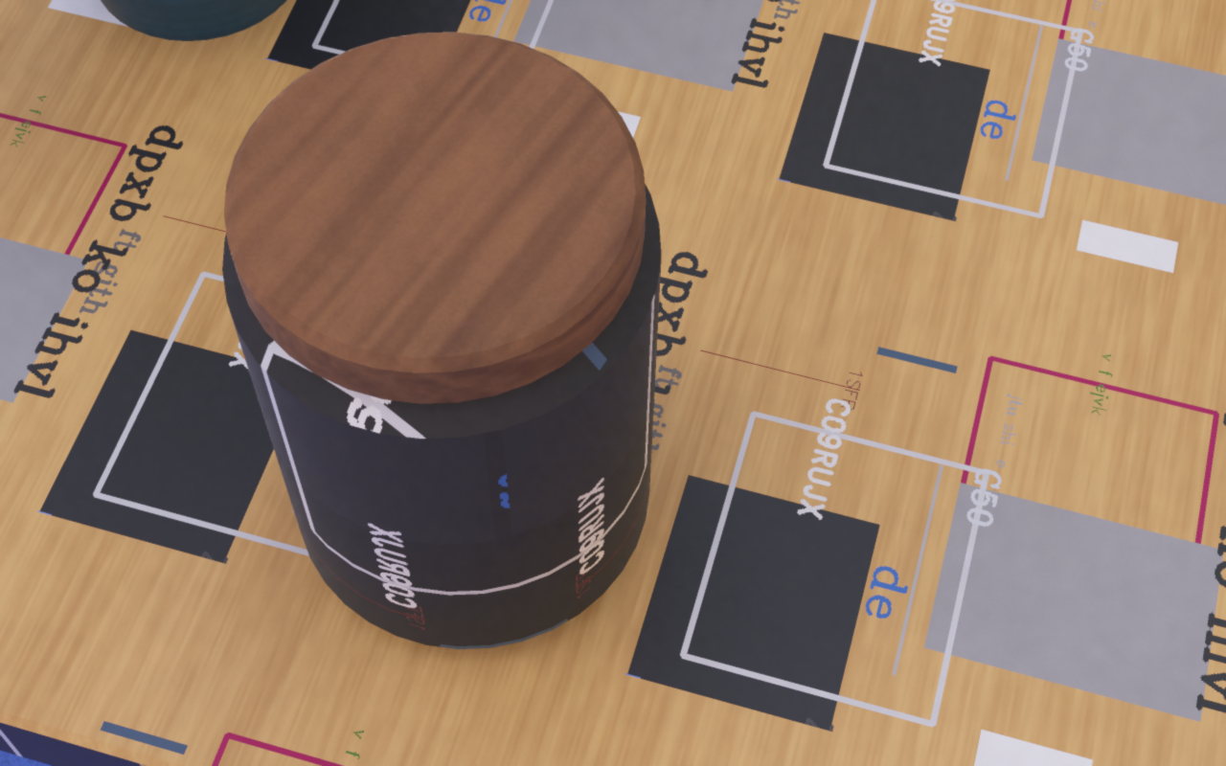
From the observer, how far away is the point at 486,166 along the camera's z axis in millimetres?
351

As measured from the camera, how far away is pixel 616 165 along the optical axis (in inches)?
13.82

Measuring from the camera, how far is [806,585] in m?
0.447

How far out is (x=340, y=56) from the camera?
0.364 metres

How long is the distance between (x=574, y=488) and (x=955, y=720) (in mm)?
116

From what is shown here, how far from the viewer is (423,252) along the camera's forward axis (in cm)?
34.0

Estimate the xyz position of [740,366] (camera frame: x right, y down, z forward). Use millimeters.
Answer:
(33, -4, 479)

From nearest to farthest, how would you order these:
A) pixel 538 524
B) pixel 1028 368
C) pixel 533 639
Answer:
1. pixel 538 524
2. pixel 533 639
3. pixel 1028 368

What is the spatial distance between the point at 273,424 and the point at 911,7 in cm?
25.7

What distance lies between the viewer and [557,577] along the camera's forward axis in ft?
1.350

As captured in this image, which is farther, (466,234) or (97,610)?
(97,610)

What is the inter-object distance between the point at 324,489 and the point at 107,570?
0.096 meters

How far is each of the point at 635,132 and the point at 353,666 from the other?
0.570 ft

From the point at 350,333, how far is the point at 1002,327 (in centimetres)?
21.5

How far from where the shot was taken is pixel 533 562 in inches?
15.70

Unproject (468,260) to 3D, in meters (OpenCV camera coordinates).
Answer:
(-0.027, -0.023, 0.340)

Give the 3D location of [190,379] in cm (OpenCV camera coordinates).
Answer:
(-10.9, -0.1, 47.6)

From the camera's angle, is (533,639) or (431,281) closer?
(431,281)

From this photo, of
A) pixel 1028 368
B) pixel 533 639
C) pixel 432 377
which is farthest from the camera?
pixel 1028 368

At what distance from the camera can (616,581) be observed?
447mm

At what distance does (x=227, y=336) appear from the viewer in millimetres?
482

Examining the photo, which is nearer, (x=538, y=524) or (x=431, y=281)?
(x=431, y=281)
